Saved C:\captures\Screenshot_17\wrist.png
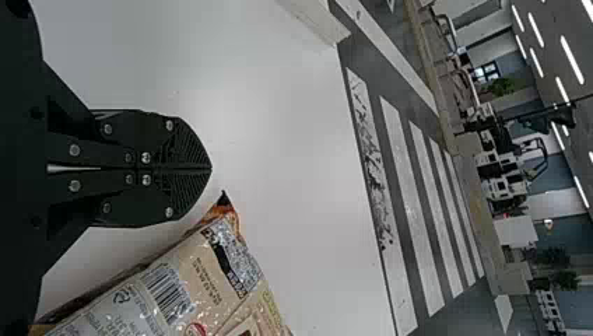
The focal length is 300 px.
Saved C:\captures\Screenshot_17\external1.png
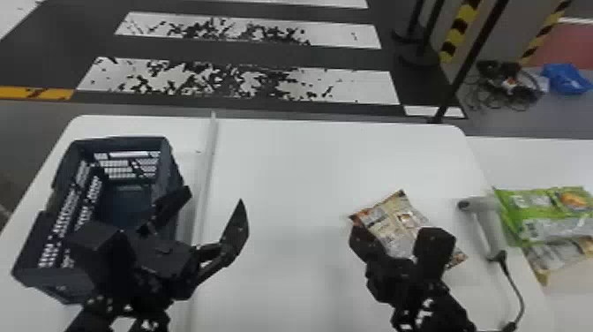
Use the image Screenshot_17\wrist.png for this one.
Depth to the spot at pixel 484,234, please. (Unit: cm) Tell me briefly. Looks like 591.5 centimetres.
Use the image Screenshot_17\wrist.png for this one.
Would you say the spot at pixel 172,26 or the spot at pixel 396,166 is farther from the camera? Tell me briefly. The spot at pixel 396,166.
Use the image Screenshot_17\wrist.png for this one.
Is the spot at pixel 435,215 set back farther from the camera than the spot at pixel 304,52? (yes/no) Yes.
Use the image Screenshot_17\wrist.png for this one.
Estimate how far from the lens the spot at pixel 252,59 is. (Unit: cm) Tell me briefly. Its depth is about 40.6 centimetres.
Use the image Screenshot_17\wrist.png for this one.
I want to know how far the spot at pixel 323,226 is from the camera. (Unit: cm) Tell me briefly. It's roughly 42.2 centimetres from the lens.
